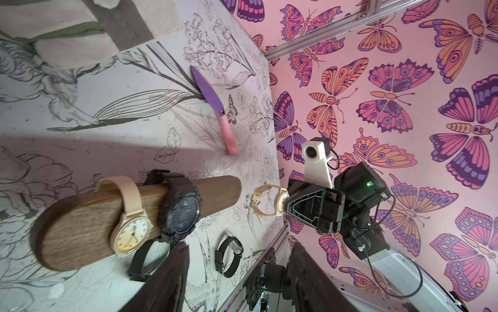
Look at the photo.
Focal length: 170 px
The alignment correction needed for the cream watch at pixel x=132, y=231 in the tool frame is 93 millimetres left and 36 millimetres down.
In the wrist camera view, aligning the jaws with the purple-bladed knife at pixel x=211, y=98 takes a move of 62 millimetres left and 17 millimetres up.
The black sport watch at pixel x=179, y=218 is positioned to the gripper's left.
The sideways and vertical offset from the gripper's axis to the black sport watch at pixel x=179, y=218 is 65 millimetres left and 51 millimetres down.
